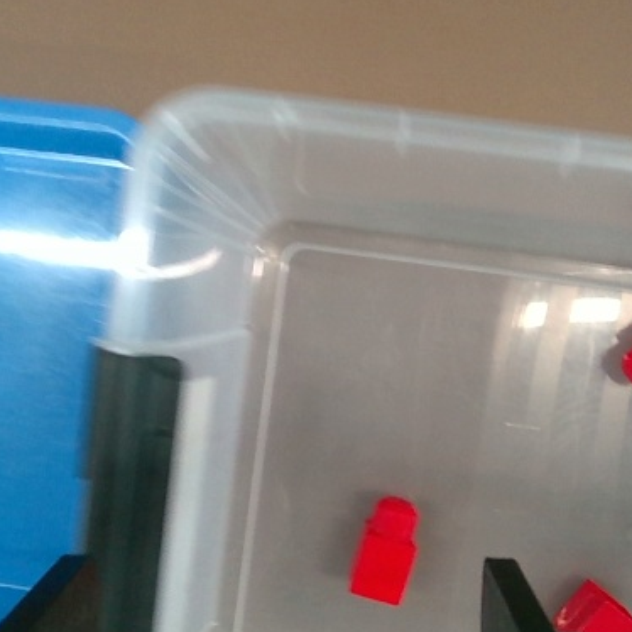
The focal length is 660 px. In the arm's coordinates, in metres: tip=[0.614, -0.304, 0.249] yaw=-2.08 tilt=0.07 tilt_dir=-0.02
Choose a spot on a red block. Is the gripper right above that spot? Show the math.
Red block: at (381, 551)
Going straight down, the gripper lands at: (328, 437)
Gap right in the picture ≈ 0.031 m
Gap up in the picture ≈ -0.061 m
Picture right, in the arm's axes = (cos(yaw), sin(yaw)) = (cos(-2.08), sin(-2.08)) = (-0.487, -0.873)
Picture up, in the arm's axes = (-sin(yaw), cos(yaw)) = (0.873, -0.487)
Move = gap right × picture right + gap up × picture up = 0.031 × (-0.487, -0.873) + (-0.061) × (0.873, -0.487) = (-0.068, 0.003) m
Target = tip + move = (0.614, -0.304) + (-0.068, 0.003) = (0.546, -0.301) m
Distance to move = √((-0.068)² + 0.003²) = 0.068 m
Lined up (within 0.02 m)? 0.068 ≥ 0.02, so no
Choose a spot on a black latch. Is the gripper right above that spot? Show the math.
Black latch: at (125, 495)
Going straight down, the gripper lands at: (328, 437)
Gap right in the picture ≈ -0.068 m
Gap up in the picture ≈ 0.008 m (measured parallel to the ground, though from here the point appears below the landing spot)
Picture right, in the arm's axes = (cos(yaw), sin(yaw)) = (cos(-2.08), sin(-2.08)) = (-0.487, -0.873)
Picture up, in the arm's axes = (-sin(yaw), cos(yaw)) = (0.873, -0.487)
Move = gap right × picture right + gap up × picture up = -0.068 × (-0.487, -0.873) + 0.008 × (0.873, -0.487) = (0.040, 0.055) m
Target = tip + move = (0.614, -0.304) + (0.040, 0.055) = (0.654, -0.249) m
Distance to move = √(0.040² + 0.055²) = 0.068 m
Lined up (within 0.02 m)? 0.068 ≥ 0.02, so no
